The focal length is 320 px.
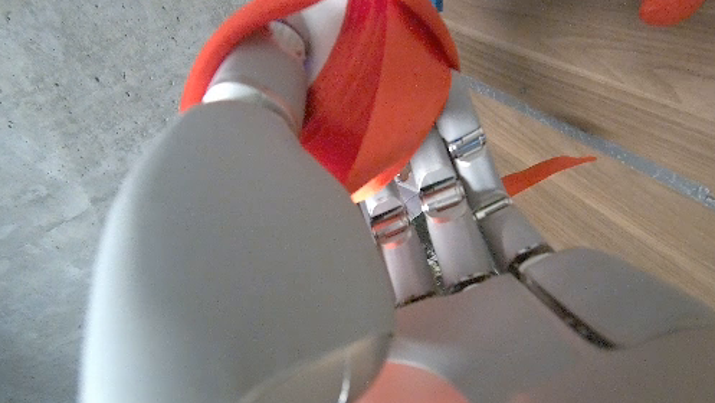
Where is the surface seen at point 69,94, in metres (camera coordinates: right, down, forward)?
(-0.623, -0.212, 0.740)

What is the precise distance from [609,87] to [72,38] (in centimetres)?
94.9

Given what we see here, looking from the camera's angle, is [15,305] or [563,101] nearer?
[563,101]

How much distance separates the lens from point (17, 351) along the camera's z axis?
96.8 centimetres

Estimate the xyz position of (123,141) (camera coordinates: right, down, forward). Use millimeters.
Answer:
(-580, -134, 832)

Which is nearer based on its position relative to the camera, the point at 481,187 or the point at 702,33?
the point at 481,187

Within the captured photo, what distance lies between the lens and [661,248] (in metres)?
0.397

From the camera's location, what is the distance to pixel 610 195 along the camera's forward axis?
1.395 ft

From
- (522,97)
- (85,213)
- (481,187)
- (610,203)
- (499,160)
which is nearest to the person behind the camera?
(481,187)

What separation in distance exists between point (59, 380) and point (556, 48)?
1.582m

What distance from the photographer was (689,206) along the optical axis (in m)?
0.342

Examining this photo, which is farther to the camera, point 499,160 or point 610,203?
point 499,160

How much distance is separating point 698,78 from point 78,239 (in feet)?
4.062

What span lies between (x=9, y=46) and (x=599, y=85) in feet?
3.296

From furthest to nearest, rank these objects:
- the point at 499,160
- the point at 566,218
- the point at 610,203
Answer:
the point at 499,160 > the point at 566,218 > the point at 610,203

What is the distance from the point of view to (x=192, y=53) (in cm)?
81.1

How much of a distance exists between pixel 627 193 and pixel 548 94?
0.158 meters

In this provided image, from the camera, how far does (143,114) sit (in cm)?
82.4

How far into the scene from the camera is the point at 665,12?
0.861 ft

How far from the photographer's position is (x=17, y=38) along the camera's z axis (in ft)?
2.171

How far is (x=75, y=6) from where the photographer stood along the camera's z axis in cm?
67.7

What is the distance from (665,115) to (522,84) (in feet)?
0.596

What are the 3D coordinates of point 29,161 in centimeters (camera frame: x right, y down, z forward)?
(-73.7, -7.9, 76.4)
